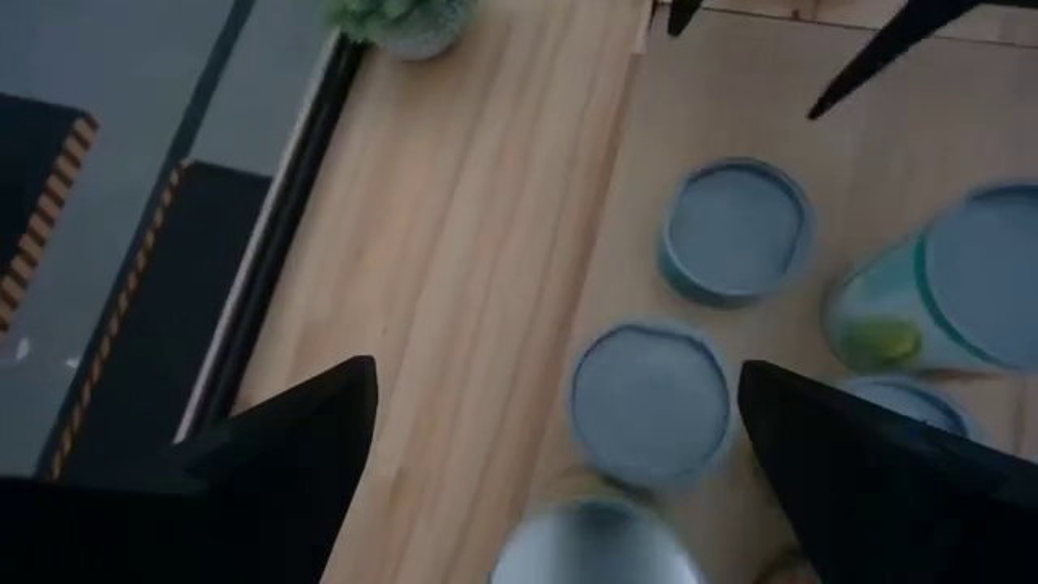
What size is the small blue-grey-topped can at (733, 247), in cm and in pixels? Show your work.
Actual size ~ 6.7 cm
Endpoints: (717, 304), (758, 161)
Apparent size = sqrt((758 - 717)**2 + (304 - 161)**2) = 149 px
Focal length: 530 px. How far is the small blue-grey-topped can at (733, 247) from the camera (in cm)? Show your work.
Depth = focal length * actual size / apparent size = 530 * 6.7 / 149 = 23.8 cm
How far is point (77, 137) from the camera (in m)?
1.593
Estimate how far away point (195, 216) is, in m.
1.471
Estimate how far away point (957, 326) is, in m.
0.167
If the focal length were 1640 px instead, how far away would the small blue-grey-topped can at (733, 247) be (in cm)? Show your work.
Depth = focal length * actual size / apparent size = 1640 * 6.7 / 149 = 73.7 cm
